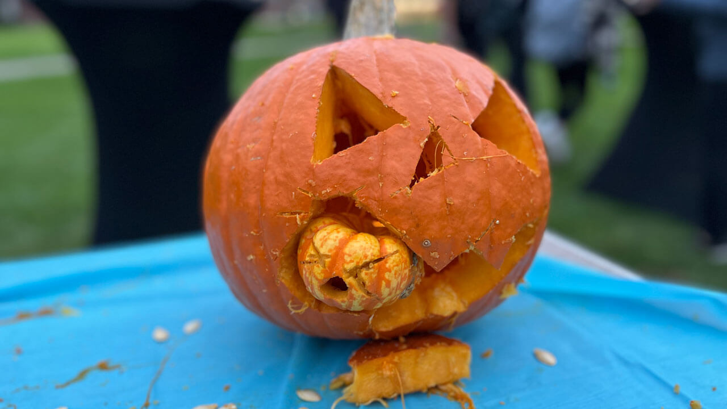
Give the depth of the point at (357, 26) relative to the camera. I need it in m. Its depth is about 0.786 meters.
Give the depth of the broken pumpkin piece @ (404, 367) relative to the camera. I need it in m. Its depth is about 0.675 meters.
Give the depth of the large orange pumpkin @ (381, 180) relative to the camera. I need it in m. Its depth is about 0.631 meters.
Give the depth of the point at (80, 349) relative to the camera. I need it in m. Its depth is about 0.796 meters.
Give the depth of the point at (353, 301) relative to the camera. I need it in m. Its depth is about 0.621 meters.
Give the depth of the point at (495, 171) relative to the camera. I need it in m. Its depth is about 0.662 meters.
